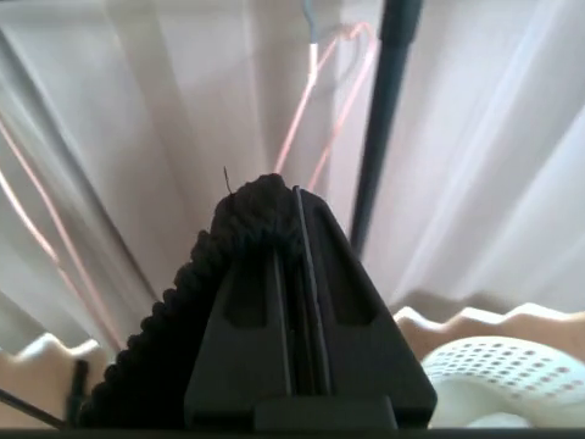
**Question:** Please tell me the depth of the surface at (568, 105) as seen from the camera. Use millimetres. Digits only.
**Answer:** 661

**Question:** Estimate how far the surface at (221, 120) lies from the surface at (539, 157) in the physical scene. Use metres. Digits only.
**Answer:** 0.572

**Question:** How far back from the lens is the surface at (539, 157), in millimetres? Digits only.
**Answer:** 751

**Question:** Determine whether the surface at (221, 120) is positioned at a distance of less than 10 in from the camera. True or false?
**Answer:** False.

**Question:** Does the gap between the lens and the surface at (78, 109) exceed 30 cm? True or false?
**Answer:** True.

